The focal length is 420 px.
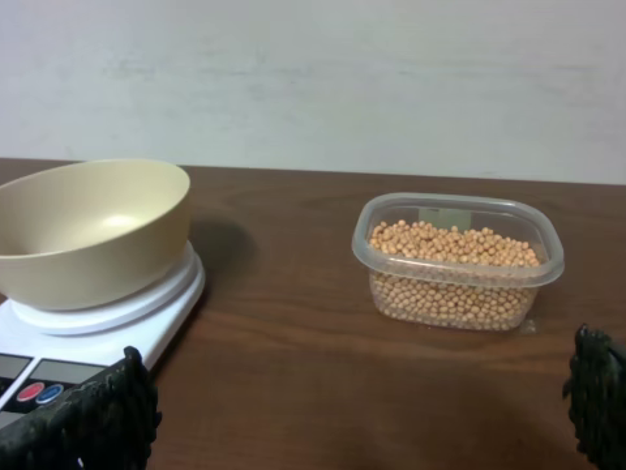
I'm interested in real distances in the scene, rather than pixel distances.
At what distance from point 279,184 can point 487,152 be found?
293 mm

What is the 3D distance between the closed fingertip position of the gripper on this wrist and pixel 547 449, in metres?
0.226

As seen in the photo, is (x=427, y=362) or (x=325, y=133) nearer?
(x=427, y=362)

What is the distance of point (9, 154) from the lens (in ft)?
2.444

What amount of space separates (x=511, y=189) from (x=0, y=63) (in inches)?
30.06

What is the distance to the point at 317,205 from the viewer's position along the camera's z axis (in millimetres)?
541

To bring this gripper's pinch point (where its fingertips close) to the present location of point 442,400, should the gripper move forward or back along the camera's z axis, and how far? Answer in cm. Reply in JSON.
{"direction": "forward", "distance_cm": 18.9}

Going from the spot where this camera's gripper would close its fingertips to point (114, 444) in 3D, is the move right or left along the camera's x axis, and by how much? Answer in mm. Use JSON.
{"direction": "left", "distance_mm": 49}

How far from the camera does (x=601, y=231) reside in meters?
0.450

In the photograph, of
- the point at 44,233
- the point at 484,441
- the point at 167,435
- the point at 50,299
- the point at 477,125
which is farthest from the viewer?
the point at 477,125

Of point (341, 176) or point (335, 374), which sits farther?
point (341, 176)

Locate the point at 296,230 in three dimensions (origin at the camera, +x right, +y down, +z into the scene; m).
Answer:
(-0.017, -0.005, 0.492)

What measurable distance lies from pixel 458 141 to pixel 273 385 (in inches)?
16.62

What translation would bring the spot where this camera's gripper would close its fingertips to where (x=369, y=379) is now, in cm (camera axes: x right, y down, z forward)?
(3.4, 7.0, 21.0)

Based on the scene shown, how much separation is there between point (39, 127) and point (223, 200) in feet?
1.195

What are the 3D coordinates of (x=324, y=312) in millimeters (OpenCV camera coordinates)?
(11, 67, 369)

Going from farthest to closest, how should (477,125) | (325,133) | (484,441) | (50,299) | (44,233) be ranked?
(325,133) > (477,125) > (44,233) > (50,299) > (484,441)

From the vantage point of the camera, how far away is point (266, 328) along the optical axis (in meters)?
0.356

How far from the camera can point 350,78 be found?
0.561m

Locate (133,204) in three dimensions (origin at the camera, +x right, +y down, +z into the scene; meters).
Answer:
(-0.169, -0.029, 0.417)

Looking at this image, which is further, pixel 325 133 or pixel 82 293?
pixel 325 133

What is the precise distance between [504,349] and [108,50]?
63.0cm

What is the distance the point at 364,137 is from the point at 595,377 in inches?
21.44

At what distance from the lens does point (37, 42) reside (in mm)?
633

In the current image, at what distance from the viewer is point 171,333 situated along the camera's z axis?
34.0 centimetres

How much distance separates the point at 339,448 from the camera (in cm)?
26.0

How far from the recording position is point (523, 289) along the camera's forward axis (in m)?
0.290
